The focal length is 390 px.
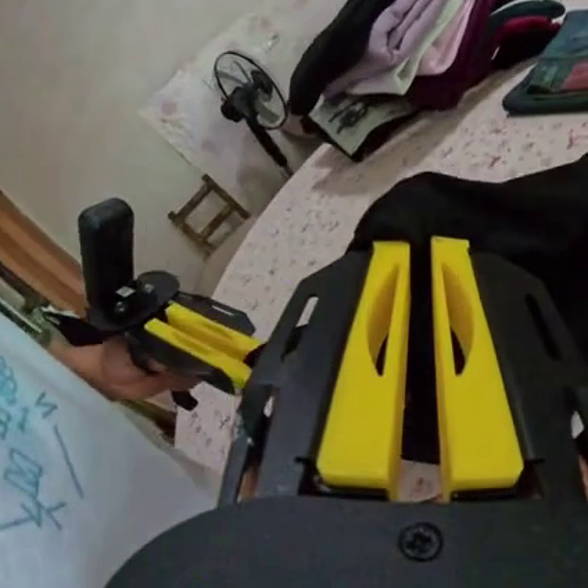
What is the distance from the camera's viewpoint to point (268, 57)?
1.870 metres

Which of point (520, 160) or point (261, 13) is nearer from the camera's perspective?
point (520, 160)

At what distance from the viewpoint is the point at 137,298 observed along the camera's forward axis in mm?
326

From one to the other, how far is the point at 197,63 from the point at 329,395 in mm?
2181

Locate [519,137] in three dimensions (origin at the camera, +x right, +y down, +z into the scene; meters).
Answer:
(0.282, -0.200, 0.410)

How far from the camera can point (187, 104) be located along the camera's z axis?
188.5 cm

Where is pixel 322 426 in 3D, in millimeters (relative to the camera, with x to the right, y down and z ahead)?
(4, 25, 72)

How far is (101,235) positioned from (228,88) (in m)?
1.596

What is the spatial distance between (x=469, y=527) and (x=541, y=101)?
53.4 cm

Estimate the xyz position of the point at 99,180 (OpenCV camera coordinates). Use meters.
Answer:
(-1.056, -0.544, 1.930)

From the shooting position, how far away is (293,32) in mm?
1847

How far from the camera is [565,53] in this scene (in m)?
0.378

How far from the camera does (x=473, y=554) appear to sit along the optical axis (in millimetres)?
43

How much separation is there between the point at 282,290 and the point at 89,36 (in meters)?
1.916

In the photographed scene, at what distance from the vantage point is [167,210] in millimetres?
2060

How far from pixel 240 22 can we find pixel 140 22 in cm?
53.3

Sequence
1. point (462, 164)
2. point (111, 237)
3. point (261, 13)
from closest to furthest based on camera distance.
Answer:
point (111, 237)
point (462, 164)
point (261, 13)

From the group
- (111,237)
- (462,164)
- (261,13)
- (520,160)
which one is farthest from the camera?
(261,13)

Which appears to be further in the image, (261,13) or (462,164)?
(261,13)

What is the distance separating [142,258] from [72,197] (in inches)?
19.60

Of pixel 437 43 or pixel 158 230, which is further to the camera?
pixel 158 230

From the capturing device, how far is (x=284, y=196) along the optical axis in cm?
94.3

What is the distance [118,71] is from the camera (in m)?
1.744
